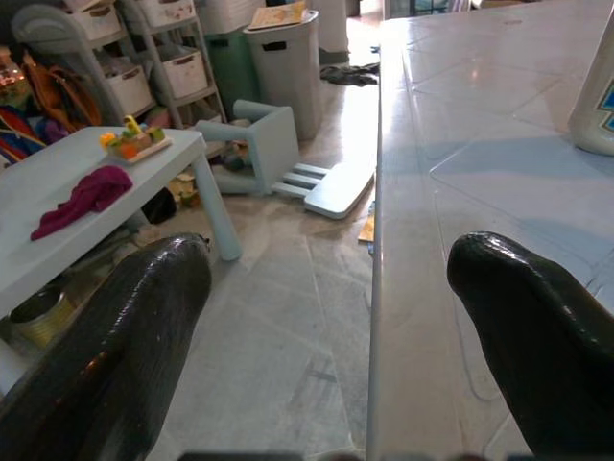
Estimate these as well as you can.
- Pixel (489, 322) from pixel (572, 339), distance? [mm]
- 24 mm
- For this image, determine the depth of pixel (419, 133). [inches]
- 12 in
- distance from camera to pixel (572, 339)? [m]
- 0.06 m
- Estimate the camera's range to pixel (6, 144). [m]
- 1.09 m
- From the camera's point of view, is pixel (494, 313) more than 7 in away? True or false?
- false
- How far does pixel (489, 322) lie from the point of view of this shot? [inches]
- 3 in
